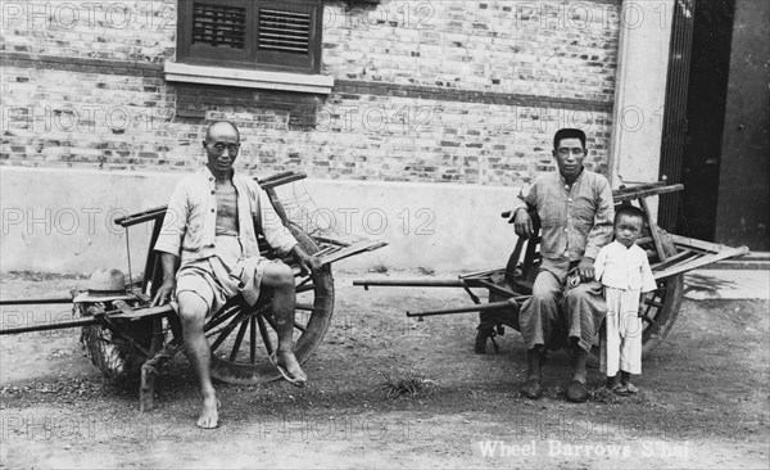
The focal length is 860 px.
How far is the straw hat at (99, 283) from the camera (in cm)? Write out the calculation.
Edges: (73, 301), (132, 294)
True size ≈ 35.4 cm
Size in the image = √((132 − 73)² + (301 − 294)²) = 59 px
Depth = focal length × true size / size in the image = 860 × 35.4 / 59 = 516.0 cm
